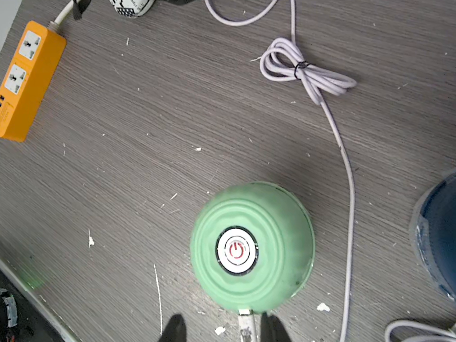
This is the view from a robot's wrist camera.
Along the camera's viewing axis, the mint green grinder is 193 mm out.
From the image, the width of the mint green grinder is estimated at 85 mm.
